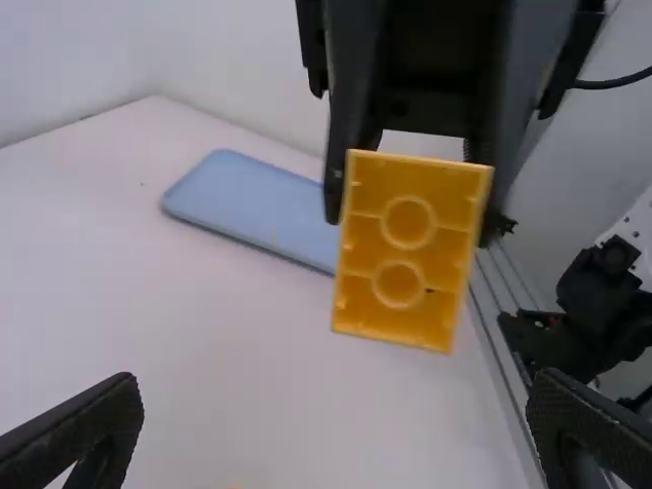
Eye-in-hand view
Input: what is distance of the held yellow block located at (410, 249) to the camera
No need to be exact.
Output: Approx. 96 mm
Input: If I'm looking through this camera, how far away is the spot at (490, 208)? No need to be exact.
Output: Approx. 94 mm
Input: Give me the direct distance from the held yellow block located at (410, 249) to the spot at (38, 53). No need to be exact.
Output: Approx. 656 mm
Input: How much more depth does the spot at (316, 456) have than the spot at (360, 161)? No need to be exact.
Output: Approx. 228 mm
